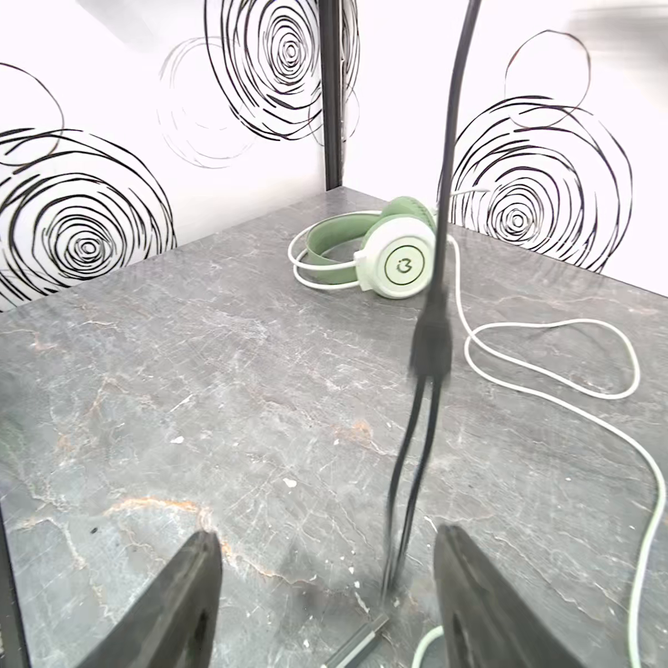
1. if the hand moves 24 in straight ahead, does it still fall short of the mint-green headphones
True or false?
False
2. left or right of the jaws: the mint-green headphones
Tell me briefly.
From what I can see, right.
